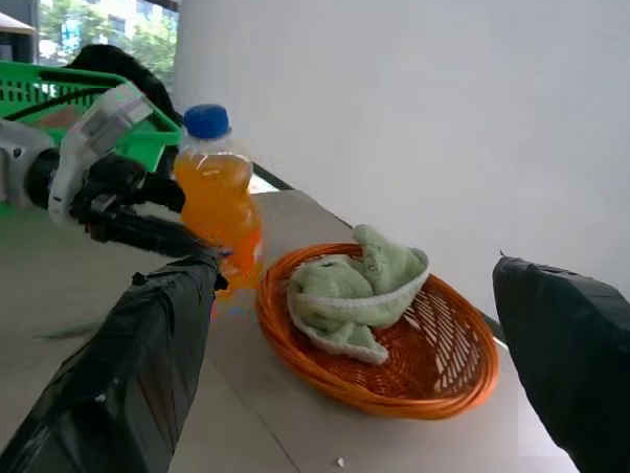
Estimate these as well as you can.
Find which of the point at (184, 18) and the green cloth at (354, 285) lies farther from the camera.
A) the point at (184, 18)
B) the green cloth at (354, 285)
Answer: A) the point at (184, 18)
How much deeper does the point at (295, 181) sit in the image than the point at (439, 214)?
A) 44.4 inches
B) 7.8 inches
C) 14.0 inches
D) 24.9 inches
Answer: B) 7.8 inches
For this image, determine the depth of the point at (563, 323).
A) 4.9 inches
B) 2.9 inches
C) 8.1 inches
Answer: B) 2.9 inches
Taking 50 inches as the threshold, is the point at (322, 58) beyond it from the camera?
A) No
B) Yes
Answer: A) No
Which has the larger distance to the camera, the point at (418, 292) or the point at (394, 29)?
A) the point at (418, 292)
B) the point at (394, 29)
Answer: B) the point at (394, 29)
